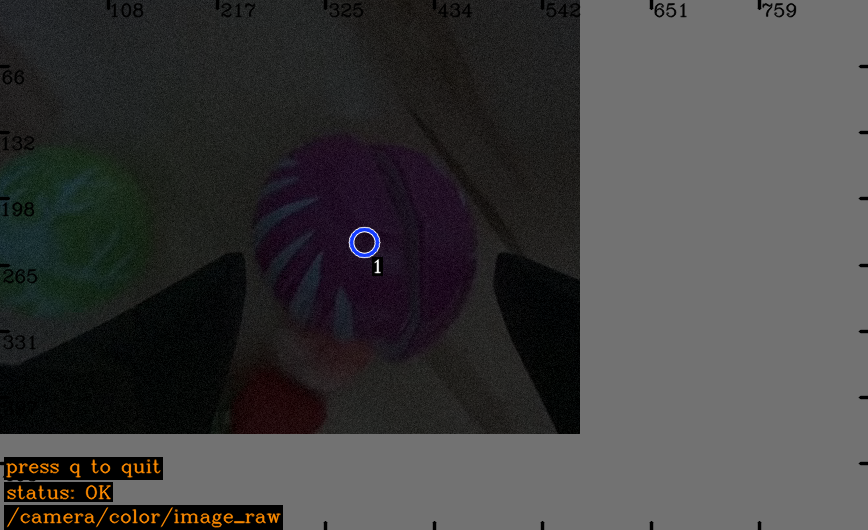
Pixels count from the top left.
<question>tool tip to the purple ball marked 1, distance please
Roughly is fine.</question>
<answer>1 in</answer>
